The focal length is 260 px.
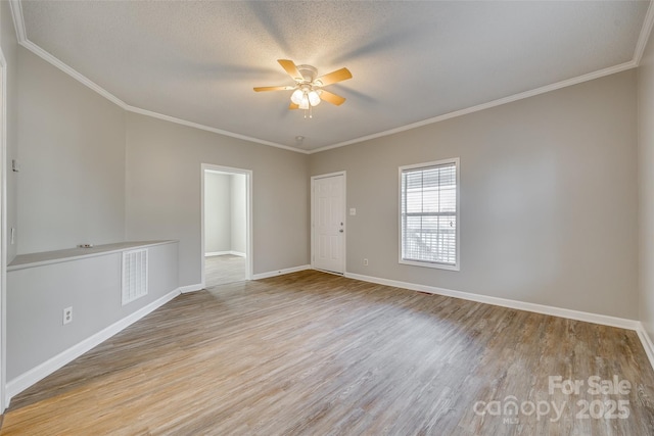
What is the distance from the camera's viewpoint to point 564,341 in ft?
8.37

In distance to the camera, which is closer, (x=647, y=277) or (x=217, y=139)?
(x=647, y=277)

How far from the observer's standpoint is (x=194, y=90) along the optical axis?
10.5 ft

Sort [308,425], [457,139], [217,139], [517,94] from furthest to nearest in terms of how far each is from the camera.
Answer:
[217,139]
[457,139]
[517,94]
[308,425]

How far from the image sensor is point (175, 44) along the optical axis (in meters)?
2.35

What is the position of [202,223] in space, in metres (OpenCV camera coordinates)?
(-2.12, 0.09, 4.46)

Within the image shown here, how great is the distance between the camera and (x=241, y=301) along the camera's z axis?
12.6 ft

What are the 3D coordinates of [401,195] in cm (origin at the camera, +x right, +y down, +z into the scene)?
(129, -39, 457)

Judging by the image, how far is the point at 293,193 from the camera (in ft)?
19.3

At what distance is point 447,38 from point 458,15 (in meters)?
0.25

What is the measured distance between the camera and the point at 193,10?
6.48 feet

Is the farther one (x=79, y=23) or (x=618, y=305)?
(x=618, y=305)

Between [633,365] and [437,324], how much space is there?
4.94 ft

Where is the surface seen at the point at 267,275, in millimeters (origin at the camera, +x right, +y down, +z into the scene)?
(-1222, 1169, 5340)

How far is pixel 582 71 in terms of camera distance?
2857 millimetres

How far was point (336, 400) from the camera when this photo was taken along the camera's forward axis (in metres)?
1.77

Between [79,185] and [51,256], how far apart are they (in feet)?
3.45

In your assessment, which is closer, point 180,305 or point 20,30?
point 20,30

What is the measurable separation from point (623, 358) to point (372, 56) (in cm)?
347

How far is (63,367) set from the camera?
84.7 inches

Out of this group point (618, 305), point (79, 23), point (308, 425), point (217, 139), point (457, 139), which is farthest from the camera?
point (217, 139)

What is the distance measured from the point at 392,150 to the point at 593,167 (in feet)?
8.55

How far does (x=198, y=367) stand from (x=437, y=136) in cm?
426
